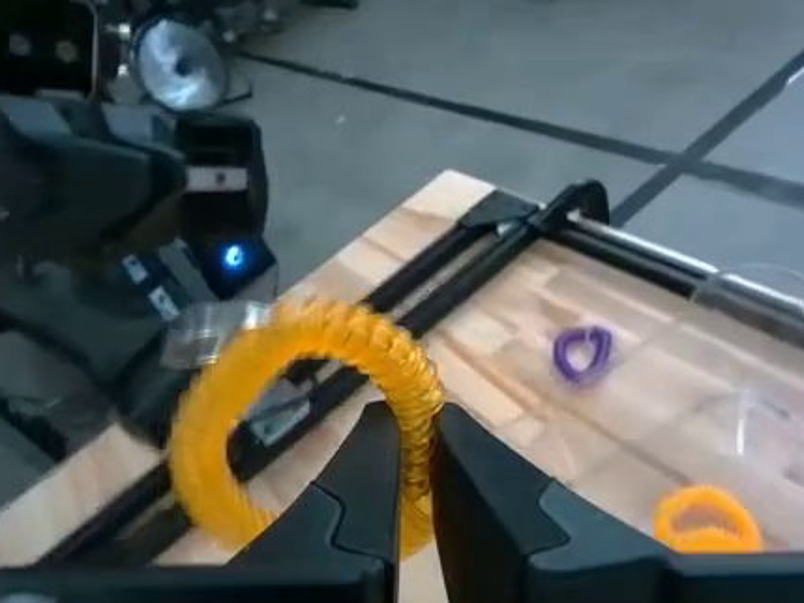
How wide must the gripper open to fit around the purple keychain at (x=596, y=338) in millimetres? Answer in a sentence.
I'd put it at 43 millimetres.
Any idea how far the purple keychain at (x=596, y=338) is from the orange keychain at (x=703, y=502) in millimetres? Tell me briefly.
159 millimetres
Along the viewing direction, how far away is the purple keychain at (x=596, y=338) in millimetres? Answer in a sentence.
I'd say 495 millimetres.
